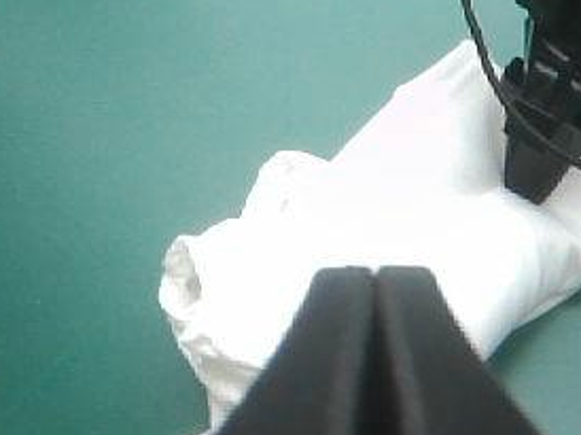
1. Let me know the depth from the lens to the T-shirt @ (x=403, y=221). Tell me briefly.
Close to 0.500m.
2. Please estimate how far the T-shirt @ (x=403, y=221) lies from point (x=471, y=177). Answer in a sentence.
The distance is about 0.041m.
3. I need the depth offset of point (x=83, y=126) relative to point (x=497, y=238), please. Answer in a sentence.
It's 0.107m deeper.
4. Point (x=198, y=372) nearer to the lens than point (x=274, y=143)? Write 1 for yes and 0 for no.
1
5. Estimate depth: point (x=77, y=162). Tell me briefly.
About 0.585m.
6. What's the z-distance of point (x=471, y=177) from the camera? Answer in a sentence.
It's about 0.506m away.
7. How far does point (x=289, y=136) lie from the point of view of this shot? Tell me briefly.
About 0.568m from the camera.
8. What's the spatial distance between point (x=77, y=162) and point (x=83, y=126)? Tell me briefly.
0.022m
